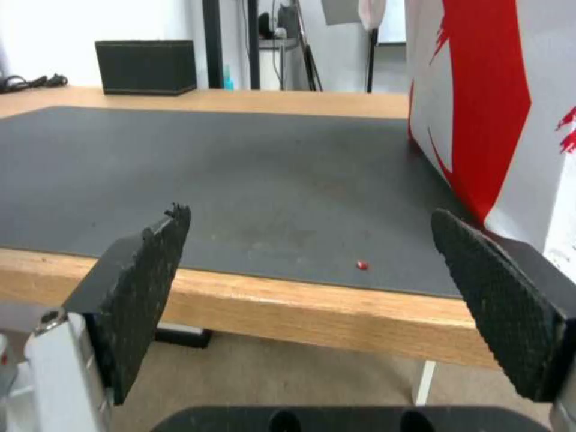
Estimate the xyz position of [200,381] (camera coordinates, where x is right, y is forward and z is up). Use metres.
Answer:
(-0.323, 1.052, -0.455)

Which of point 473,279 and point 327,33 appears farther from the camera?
point 327,33

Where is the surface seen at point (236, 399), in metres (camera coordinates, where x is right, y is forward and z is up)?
(-0.184, 1.001, -0.481)

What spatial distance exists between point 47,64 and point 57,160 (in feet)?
2.39

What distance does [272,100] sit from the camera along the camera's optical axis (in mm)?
678

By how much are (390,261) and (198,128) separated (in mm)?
374

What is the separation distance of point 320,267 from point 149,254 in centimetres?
14.3

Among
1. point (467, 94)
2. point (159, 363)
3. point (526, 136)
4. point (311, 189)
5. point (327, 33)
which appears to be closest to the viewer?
point (526, 136)

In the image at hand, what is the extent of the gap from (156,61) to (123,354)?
2.466 ft

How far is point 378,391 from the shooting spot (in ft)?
3.33

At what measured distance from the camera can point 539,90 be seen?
0.521ft

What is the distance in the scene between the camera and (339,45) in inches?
111.79

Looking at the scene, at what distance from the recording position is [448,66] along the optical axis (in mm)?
224

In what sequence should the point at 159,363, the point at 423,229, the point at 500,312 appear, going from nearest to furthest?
the point at 500,312
the point at 423,229
the point at 159,363

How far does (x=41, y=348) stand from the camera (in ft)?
0.21

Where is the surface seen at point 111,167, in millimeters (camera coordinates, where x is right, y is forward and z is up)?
(-218, 356, 42)

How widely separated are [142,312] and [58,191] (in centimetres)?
29.6

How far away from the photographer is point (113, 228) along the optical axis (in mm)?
252

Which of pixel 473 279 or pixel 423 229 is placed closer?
pixel 473 279

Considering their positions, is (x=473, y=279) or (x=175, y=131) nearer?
(x=473, y=279)

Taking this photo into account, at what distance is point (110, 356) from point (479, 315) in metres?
0.11

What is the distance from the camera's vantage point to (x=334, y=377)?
1.06 m

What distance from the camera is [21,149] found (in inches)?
16.01
